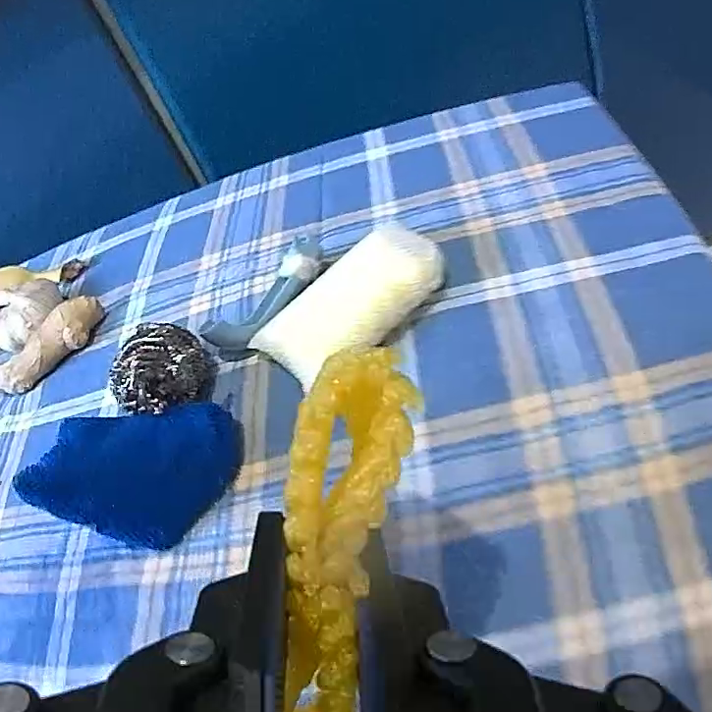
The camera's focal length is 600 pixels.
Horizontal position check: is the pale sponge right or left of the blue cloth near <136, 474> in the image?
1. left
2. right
2
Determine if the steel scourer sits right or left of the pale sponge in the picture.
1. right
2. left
2
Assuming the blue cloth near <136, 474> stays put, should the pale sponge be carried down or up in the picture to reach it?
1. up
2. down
2
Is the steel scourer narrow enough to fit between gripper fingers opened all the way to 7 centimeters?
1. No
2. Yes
2
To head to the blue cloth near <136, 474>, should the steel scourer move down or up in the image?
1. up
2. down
2
